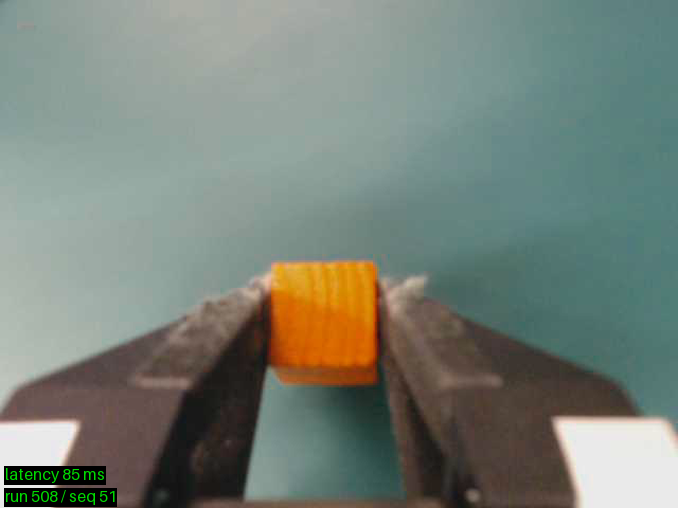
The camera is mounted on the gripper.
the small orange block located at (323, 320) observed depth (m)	0.138
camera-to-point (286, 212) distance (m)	0.172
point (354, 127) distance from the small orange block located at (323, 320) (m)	0.062
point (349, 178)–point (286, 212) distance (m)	0.018
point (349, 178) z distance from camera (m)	0.174
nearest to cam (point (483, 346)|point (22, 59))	point (483, 346)
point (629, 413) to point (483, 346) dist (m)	0.027
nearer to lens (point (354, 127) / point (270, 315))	point (270, 315)
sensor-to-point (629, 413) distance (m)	0.081
